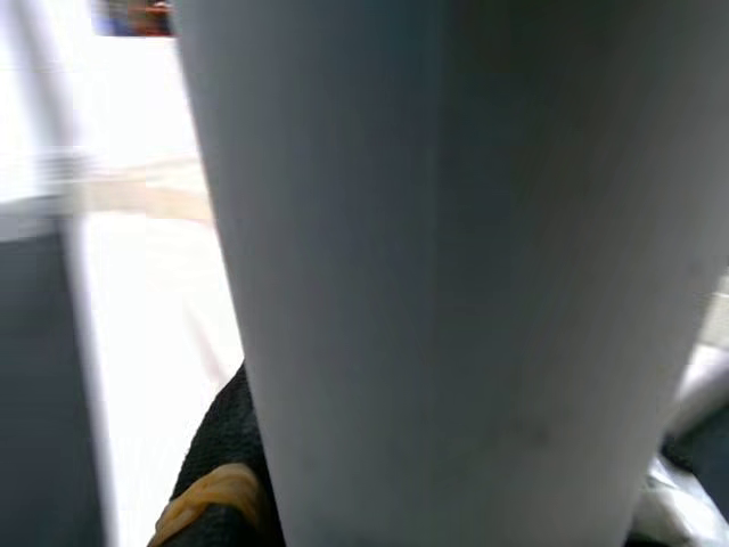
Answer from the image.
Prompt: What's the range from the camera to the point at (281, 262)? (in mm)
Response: roughly 51 mm

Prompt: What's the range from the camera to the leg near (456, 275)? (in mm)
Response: roughly 45 mm

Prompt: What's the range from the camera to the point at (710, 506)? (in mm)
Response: roughly 62 mm

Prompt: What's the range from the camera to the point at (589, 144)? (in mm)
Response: roughly 41 mm

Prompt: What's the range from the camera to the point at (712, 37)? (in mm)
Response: roughly 39 mm

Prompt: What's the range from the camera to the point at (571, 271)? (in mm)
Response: roughly 45 mm

